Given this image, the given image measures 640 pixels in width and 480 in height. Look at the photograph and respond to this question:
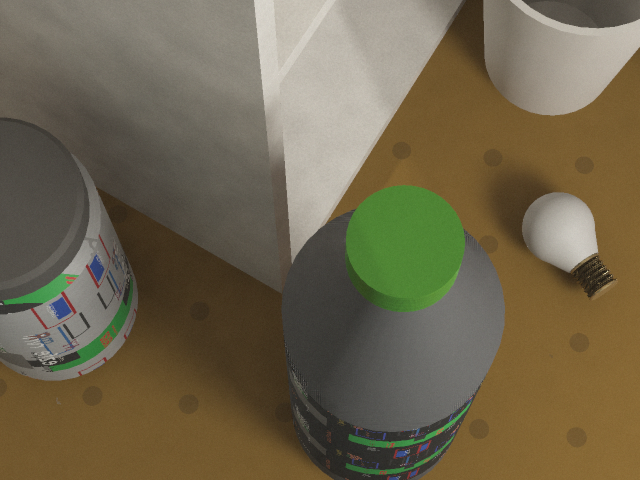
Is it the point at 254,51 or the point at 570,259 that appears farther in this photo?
the point at 570,259

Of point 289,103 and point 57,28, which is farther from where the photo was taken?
point 289,103

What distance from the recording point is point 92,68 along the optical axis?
0.439 m

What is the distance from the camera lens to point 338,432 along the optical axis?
44.0 centimetres

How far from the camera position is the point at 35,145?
1.468ft

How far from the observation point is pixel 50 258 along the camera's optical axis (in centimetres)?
43.6

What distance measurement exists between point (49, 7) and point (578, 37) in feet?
0.625

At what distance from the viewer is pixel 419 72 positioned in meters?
0.589

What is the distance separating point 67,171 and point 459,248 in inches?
6.02

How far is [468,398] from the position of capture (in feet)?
1.373

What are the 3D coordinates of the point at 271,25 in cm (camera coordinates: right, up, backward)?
(-1.2, 5.4, -34.9)

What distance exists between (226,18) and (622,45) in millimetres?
211

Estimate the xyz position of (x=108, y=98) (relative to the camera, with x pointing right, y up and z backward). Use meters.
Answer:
(-0.070, 0.047, -0.457)

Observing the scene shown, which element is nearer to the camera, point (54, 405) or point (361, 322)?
point (361, 322)

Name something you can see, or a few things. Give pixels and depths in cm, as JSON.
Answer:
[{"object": "bulb", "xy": [567, 240], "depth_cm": 54.1}]

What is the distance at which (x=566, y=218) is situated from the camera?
54.0 cm

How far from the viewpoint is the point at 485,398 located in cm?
54.7
